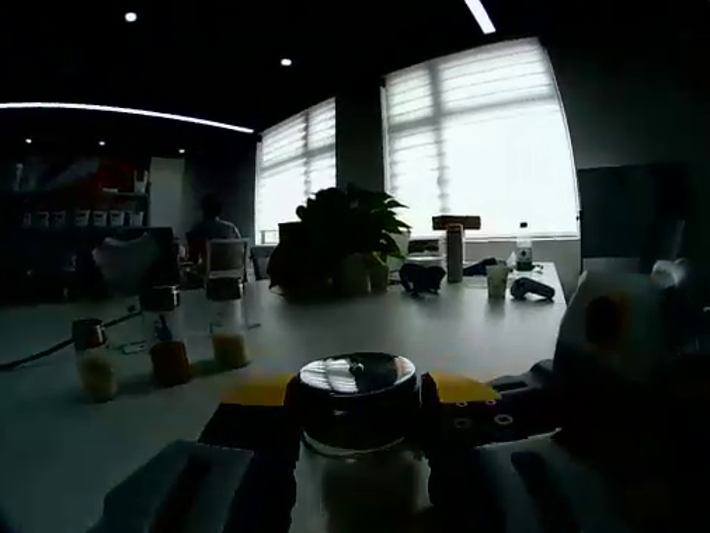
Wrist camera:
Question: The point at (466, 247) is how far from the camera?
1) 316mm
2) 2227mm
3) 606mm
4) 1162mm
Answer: 2)

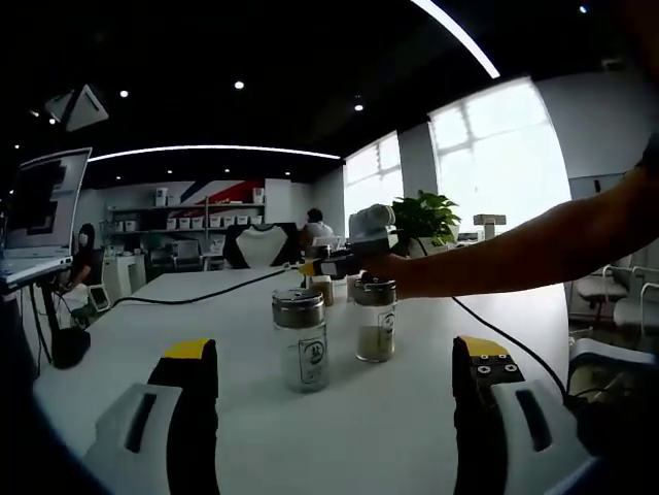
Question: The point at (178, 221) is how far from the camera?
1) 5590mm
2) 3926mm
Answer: 2)

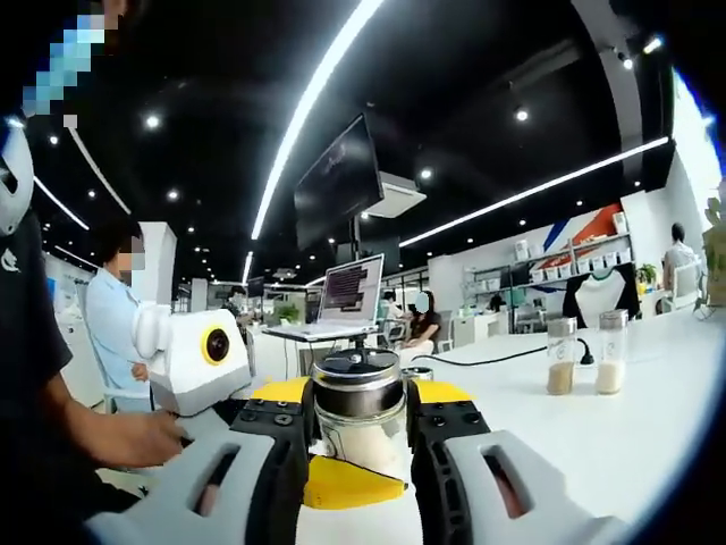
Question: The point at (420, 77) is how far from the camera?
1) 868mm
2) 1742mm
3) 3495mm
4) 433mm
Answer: 2)

